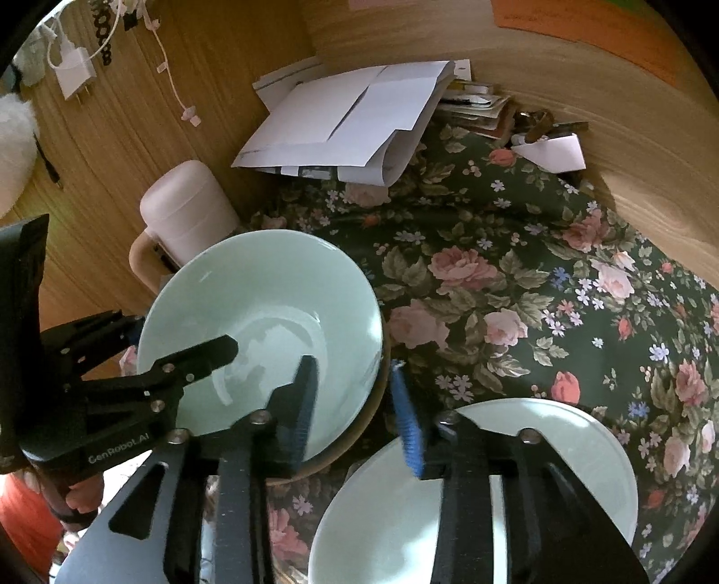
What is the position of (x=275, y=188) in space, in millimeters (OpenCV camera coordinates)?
(-96, -140, 329)

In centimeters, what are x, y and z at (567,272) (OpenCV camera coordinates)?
(19.3, -2.3, 19.1)

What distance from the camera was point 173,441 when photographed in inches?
2.37

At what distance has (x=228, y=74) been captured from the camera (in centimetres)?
21.9

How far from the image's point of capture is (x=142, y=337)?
0.14 meters

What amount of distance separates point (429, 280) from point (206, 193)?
0.21 metres

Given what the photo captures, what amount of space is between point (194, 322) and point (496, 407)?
0.20 metres

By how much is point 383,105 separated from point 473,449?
0.693 ft

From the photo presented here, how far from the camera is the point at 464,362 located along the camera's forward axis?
0.18 meters

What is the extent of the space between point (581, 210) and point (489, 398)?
190 mm

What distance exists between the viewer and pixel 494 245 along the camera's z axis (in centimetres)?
23.2

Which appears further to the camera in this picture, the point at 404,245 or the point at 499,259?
the point at 404,245

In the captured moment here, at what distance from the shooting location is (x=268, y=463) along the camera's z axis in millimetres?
62

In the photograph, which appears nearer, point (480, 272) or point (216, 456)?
point (216, 456)

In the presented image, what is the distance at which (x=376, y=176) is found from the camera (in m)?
0.17

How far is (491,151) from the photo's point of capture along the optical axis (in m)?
0.17

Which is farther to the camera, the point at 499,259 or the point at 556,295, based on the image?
the point at 499,259
